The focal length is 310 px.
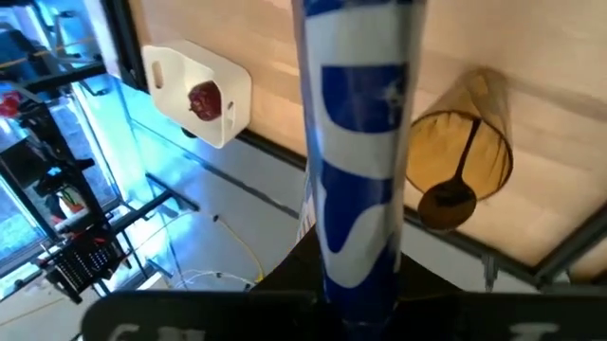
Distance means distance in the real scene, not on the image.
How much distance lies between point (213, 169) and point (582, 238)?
7.595 feet

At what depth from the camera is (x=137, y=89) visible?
0.745 meters

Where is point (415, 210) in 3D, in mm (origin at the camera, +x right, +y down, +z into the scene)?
(179, 61, 500)

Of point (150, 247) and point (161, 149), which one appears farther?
point (150, 247)

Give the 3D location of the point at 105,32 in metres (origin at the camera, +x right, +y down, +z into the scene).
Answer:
(-0.467, -0.329, 0.707)

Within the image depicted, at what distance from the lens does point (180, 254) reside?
3.888 m

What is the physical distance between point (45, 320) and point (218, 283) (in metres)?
1.700

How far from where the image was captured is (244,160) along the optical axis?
215.8 cm

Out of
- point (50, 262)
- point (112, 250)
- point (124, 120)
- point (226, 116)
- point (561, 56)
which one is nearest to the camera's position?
point (561, 56)

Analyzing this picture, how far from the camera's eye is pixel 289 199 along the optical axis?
2114mm

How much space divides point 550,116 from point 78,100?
372.0 centimetres

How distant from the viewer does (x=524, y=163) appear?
1.235ft

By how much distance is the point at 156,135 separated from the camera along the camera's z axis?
8.731 feet

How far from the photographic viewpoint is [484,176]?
0.898 ft

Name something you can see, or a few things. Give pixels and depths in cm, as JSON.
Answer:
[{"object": "spoon", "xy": [455, 185], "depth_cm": 27.3}, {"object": "dark-red fruit", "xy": [204, 98], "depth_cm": 52.7}]

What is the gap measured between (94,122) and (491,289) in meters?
3.814

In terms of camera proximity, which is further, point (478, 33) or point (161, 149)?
point (161, 149)

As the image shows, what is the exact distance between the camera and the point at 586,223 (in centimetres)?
37.2
